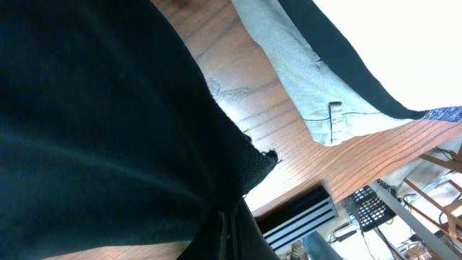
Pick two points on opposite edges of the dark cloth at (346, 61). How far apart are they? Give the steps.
Physical size ≈ 2.0 cm
Opposite edges: (335, 73), (356, 52)
Size in pixels = √((356 − 335)² + (73 − 52)²) = 30 px
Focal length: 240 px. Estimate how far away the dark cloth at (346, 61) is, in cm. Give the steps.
Distance = focal length × physical size / size in pixels = 240 × 2.0 / 30 = 16.0 cm
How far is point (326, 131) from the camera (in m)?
0.225
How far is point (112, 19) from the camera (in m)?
0.146
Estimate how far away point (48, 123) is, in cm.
16.1
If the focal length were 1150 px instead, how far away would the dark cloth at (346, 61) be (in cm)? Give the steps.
Distance = focal length × physical size / size in pixels = 1150 × 2.0 / 30 = 76.7 cm
